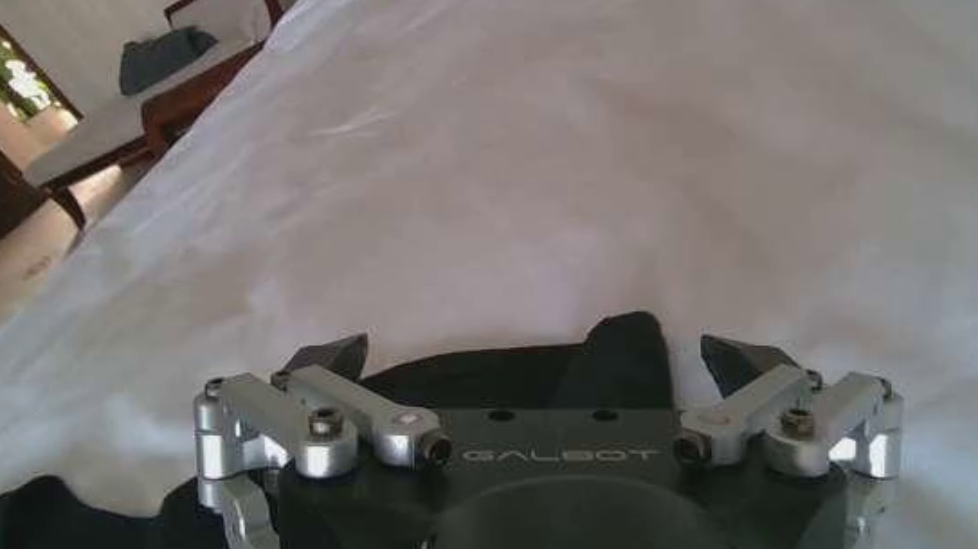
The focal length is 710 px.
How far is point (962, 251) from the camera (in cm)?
21.1
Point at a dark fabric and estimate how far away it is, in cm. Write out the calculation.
Position in the image: (159, 56)
Edges: (120, 75), (200, 30)
Size in pixels = √((200 − 120)² + (75 − 30)²) = 92 px
True size ≈ 43.8 cm
Depth = focal length × true size ÷ size in pixels = 710 × 43.8 ÷ 92 = 338.0 cm
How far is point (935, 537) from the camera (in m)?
0.160
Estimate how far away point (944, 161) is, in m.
0.239
